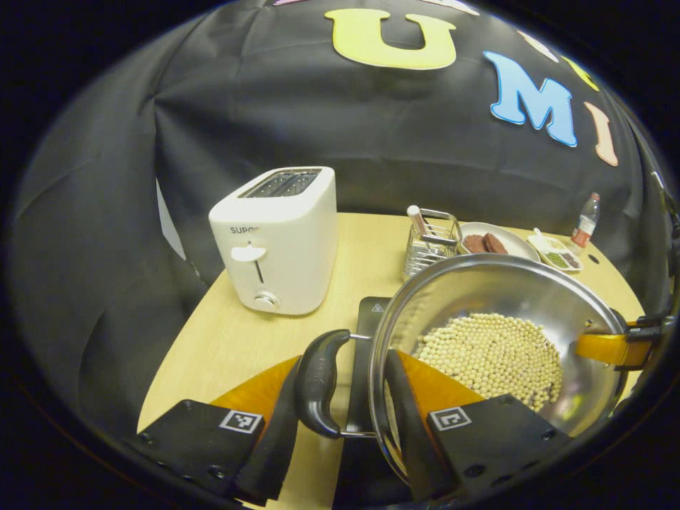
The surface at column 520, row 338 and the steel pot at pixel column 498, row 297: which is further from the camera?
The steel pot at pixel column 498, row 297.
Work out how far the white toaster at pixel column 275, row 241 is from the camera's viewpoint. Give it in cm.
23.4 cm.
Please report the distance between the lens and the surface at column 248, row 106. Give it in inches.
16.4 in.
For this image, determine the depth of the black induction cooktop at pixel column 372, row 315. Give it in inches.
10.3 in.
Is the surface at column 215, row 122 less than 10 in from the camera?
No.
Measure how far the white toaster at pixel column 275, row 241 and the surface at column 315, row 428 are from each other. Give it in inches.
7.9 in.
